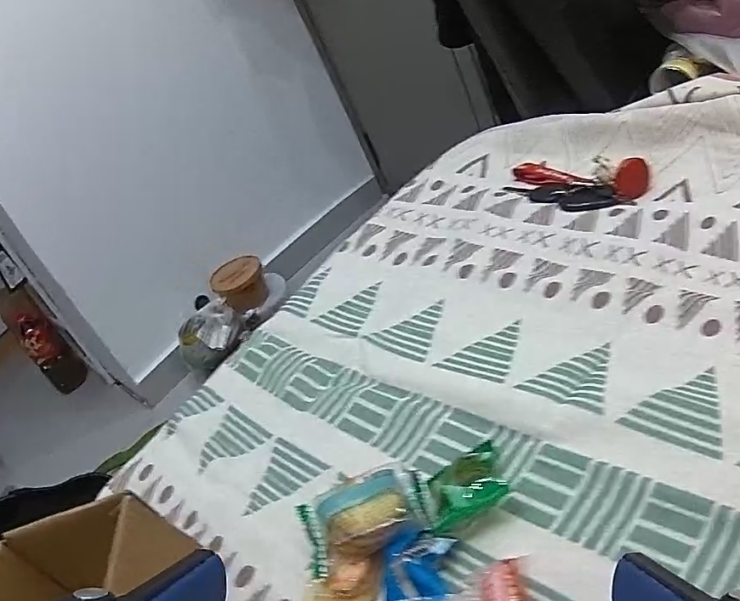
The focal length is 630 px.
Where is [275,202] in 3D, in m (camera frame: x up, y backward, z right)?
(0.259, -1.643, -0.247)

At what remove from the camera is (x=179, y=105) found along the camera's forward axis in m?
1.423

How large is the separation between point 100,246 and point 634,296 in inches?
48.29

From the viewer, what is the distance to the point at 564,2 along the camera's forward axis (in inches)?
26.22

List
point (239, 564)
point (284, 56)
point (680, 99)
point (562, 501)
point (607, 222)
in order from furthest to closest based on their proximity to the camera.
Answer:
point (284, 56)
point (680, 99)
point (607, 222)
point (239, 564)
point (562, 501)

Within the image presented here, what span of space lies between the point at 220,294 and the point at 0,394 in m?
1.164

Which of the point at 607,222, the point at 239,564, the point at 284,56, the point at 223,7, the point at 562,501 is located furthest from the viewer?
the point at 284,56

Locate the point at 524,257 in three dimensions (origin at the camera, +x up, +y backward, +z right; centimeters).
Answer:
(3.9, -53.9, 13.2)

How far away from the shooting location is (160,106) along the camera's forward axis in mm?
1392

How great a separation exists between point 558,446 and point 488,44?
596 millimetres

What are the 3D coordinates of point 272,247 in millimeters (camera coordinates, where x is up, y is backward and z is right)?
(142, -1664, -255)

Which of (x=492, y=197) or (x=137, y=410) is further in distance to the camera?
(x=137, y=410)

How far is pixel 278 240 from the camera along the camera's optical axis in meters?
1.670

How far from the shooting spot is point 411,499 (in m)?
0.354

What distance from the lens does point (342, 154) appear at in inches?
69.11

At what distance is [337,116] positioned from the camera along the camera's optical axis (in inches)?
67.66

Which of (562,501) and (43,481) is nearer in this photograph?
(562,501)

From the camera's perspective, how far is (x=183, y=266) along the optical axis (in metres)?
1.506

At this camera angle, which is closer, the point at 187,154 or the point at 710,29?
the point at 710,29

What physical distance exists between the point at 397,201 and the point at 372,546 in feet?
1.476

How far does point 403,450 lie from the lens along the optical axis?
1.414ft

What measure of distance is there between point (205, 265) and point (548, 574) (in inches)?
53.58

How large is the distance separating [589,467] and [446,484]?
0.085 metres
